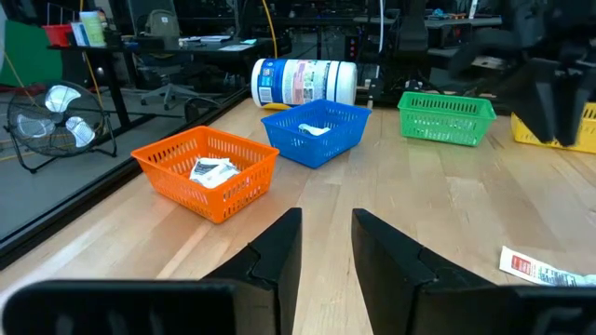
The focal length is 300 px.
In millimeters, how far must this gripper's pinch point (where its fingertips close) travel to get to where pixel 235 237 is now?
224

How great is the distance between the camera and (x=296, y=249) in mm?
84

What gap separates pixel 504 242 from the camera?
307 millimetres

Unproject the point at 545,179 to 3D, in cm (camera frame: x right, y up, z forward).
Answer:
(34.3, -1.1, 41.8)

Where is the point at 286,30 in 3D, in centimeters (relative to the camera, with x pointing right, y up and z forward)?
(-13.0, 127.6, 271.5)

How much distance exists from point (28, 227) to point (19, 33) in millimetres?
4198

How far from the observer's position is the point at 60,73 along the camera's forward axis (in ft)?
11.354

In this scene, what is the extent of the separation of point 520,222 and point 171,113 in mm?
3618

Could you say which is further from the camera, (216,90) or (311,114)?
(216,90)

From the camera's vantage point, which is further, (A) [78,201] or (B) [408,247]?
(A) [78,201]

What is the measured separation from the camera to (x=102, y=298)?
0.112 feet

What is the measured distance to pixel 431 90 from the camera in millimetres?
710

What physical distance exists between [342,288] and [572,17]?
0.330m

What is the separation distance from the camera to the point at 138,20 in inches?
135.53

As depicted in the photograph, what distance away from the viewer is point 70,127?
2.389 metres

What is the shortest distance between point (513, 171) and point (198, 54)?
6.512 ft

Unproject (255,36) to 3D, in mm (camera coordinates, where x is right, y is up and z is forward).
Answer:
(-410, 1222, 2727)

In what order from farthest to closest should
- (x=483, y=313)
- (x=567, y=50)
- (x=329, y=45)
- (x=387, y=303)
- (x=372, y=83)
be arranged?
(x=329, y=45) → (x=372, y=83) → (x=567, y=50) → (x=387, y=303) → (x=483, y=313)

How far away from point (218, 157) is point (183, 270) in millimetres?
197

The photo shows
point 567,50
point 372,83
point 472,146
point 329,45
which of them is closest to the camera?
point 567,50

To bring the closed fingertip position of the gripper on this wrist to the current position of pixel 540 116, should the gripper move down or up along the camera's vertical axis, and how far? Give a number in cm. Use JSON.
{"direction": "up", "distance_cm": 7.3}

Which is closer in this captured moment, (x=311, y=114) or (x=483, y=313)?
(x=483, y=313)

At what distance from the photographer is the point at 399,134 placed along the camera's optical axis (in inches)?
22.12

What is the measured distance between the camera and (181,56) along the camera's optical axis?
2387mm

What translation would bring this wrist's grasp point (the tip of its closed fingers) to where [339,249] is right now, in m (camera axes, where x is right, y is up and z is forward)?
(0.028, -0.059, 0.189)

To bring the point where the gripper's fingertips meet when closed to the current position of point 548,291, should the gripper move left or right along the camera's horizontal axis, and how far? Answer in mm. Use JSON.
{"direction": "right", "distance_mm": 19}

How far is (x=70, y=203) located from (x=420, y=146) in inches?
19.84
